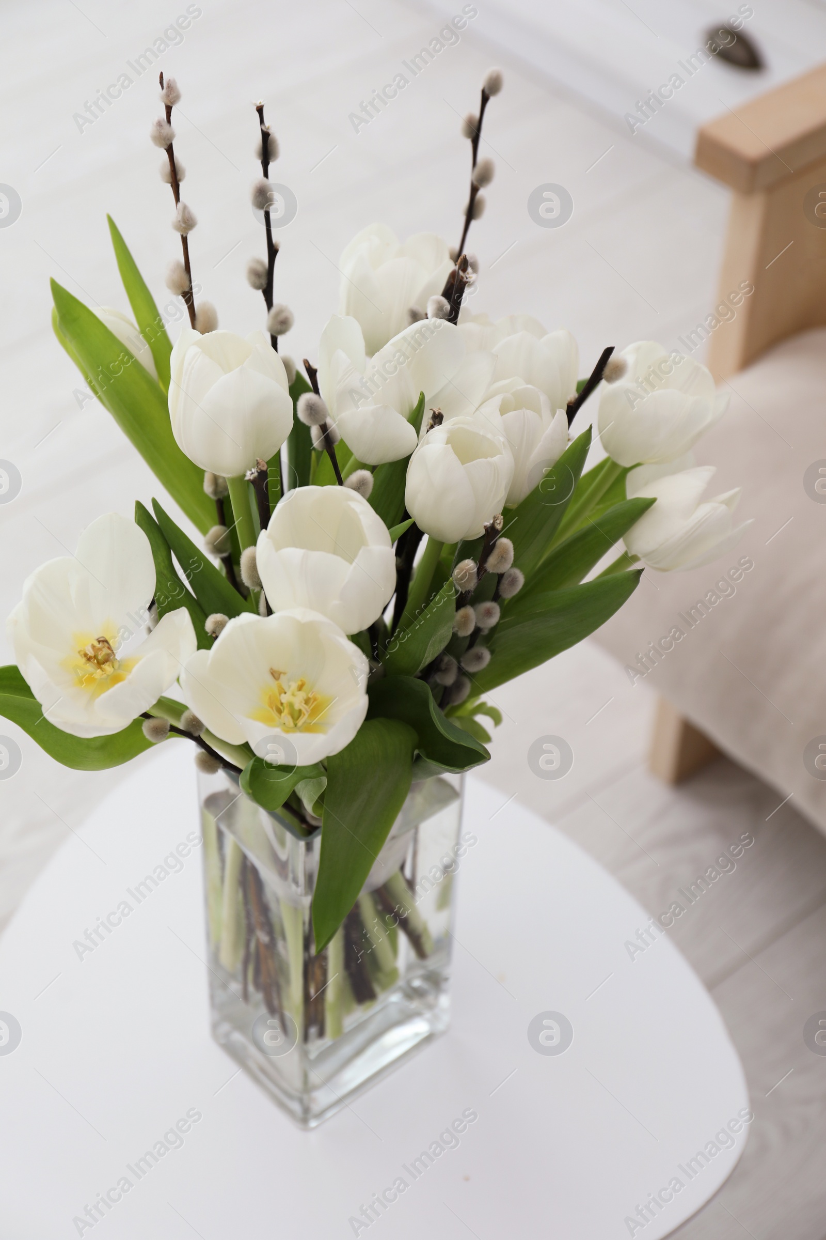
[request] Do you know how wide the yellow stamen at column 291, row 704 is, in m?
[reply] 0.027
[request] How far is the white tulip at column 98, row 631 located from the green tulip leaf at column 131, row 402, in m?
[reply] 0.122
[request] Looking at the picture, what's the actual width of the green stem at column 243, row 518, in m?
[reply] 0.007
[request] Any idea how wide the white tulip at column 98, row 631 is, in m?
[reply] 0.078
